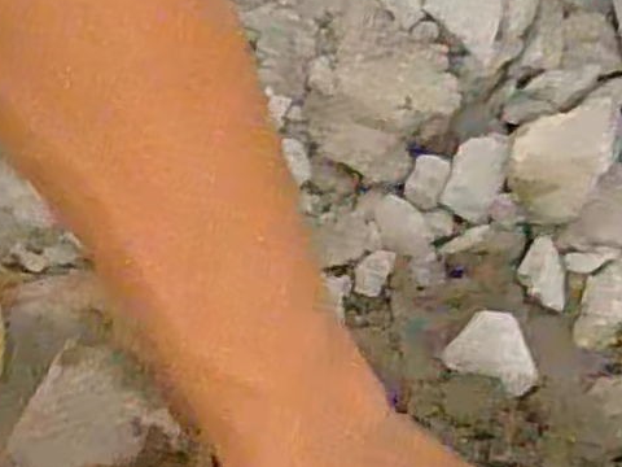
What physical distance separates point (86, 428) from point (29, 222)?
123mm

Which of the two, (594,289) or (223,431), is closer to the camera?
(223,431)

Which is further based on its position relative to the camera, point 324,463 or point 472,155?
point 472,155

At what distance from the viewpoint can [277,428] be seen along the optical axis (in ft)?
0.91

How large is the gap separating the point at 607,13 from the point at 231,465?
0.35 meters

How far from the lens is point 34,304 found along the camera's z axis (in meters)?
0.52

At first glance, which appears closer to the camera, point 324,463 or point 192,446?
point 324,463

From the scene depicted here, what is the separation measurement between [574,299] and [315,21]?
0.20 meters

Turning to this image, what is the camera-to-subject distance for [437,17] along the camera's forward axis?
0.49 meters

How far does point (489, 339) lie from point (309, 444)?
0.20 meters

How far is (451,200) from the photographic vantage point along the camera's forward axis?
499mm

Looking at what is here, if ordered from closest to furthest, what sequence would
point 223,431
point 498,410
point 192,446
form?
point 223,431
point 498,410
point 192,446

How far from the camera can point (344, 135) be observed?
19.57 inches

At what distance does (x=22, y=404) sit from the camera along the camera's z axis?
1.656 ft

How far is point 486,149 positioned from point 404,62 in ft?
0.21

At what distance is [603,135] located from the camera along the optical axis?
47.9 cm

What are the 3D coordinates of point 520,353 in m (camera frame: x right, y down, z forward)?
(0.103, 0.059, 0.462)

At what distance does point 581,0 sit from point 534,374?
21.9 centimetres

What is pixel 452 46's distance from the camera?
0.49 meters

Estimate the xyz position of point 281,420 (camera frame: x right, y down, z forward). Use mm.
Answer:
(-9, 56, 276)

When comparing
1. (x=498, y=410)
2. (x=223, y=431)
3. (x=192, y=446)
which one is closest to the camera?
(x=223, y=431)

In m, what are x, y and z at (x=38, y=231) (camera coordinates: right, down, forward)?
(-0.158, -0.001, 0.531)

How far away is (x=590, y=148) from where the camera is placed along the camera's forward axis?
1.571ft
